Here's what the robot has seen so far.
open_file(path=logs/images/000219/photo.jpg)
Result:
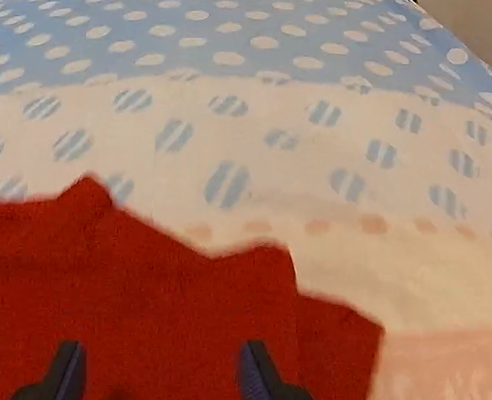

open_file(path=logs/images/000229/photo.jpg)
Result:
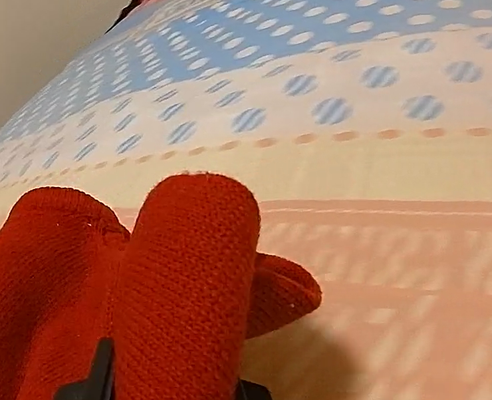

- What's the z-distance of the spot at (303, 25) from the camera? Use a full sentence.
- The distance between the lens and the spot at (303, 25) is 48.9 centimeters.
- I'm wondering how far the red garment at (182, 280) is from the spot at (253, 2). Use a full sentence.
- Between the spot at (253, 2) and the red garment at (182, 280), the distance is 69.3 centimeters.
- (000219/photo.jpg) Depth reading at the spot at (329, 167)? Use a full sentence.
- In camera coordinates, the spot at (329, 167) has a depth of 26.3 centimeters.
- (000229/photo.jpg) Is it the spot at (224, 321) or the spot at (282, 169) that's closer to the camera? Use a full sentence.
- Between the spot at (224, 321) and the spot at (282, 169), the one closer to the camera is the spot at (224, 321).
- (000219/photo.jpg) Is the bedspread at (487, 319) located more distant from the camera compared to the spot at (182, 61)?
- No.
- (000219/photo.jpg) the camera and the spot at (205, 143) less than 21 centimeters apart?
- No.
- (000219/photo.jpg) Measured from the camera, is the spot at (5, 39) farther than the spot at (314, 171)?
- Yes.
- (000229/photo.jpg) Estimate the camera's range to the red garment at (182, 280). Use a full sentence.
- The camera sees the red garment at (182, 280) at a depth of 9.1 centimeters.
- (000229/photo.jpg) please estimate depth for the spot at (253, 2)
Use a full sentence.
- The camera is separated from the spot at (253, 2) by 67.5 centimeters.
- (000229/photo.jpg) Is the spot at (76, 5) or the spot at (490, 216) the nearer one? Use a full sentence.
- Checking the spot at (76, 5) against the spot at (490, 216), the one with less depth is the spot at (490, 216).
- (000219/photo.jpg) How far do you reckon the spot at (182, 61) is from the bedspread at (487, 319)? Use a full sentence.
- The 3D distance between the spot at (182, 61) and the bedspread at (487, 319) comes to 32.0 centimeters.
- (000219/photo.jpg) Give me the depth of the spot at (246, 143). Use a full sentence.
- The camera is separated from the spot at (246, 143) by 27.4 centimeters.
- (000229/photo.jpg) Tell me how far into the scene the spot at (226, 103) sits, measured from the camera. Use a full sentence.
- The depth of the spot at (226, 103) is 39.4 centimeters.
